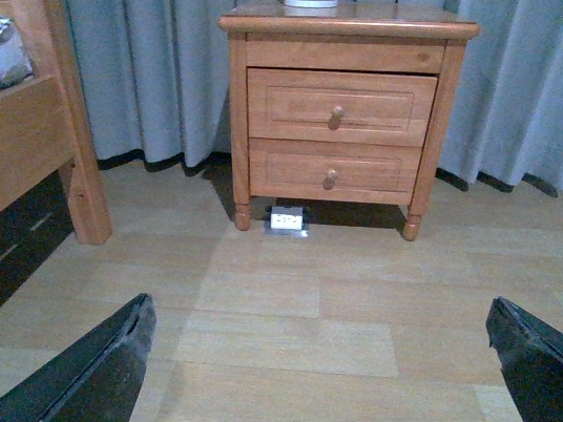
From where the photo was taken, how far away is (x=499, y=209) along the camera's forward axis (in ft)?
3.849

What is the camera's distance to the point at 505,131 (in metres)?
1.117

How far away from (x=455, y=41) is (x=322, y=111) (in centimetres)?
26.9

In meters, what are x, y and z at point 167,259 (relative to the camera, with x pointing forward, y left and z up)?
(0.947, 0.258, -0.111)

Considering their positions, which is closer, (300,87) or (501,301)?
(501,301)

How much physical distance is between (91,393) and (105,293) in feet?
2.782

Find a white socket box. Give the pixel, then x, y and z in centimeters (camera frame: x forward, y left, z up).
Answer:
[288, 219], at (104.6, -1.7, -2.3)

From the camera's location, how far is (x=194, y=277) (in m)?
0.899

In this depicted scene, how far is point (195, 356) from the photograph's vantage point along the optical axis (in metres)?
0.712

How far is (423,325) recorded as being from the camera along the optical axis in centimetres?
78.9

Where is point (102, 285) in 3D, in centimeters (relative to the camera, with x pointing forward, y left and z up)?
(86.7, 37.3, -15.4)

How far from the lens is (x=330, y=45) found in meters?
0.782

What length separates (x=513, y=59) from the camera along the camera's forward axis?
1013mm

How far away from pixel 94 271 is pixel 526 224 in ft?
3.572

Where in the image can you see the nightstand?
[346,24]

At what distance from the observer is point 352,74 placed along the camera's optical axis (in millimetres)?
808

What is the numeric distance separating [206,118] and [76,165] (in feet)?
1.321

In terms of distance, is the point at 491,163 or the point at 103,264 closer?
the point at 103,264

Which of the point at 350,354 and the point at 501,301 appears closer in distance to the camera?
the point at 501,301
